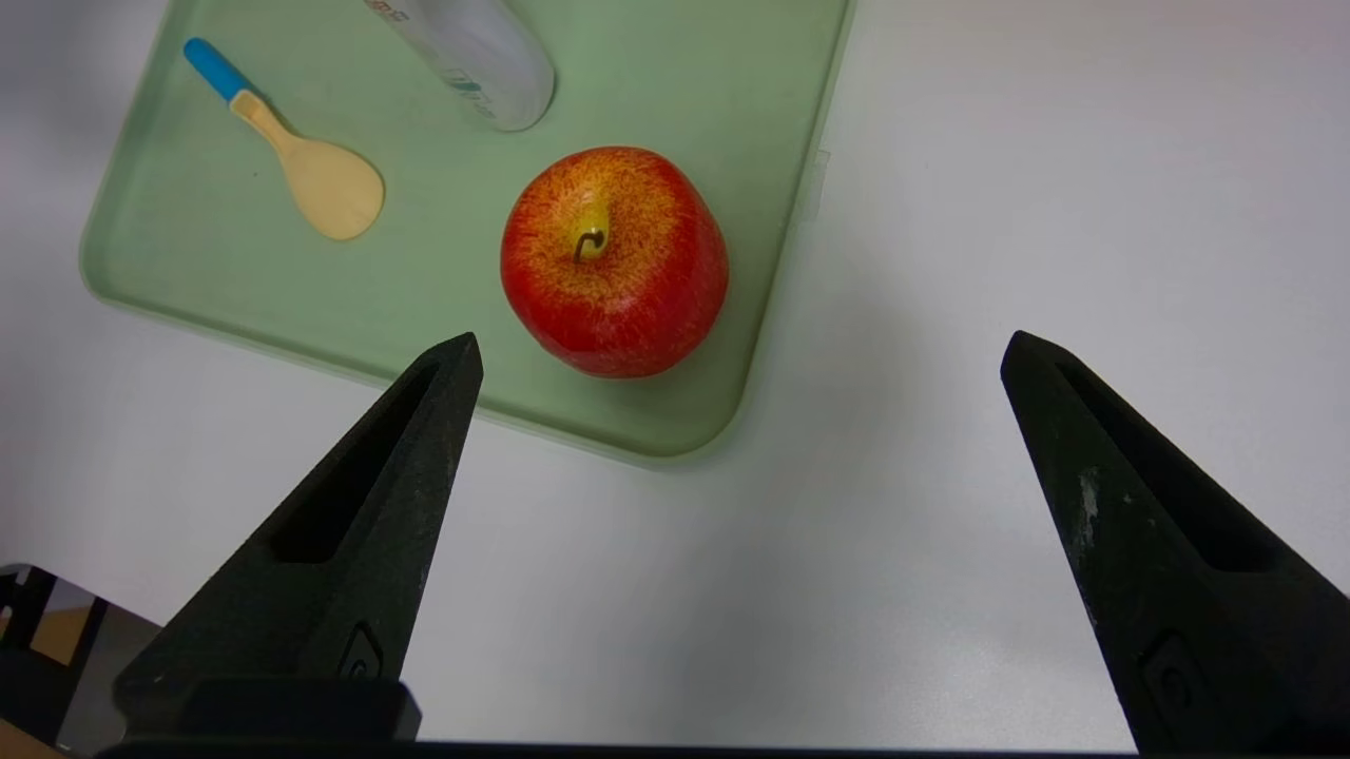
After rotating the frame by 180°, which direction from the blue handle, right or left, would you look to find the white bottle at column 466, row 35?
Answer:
Left
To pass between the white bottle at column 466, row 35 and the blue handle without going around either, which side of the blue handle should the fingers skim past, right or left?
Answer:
Right
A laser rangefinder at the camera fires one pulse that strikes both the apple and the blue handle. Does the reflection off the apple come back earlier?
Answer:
Yes
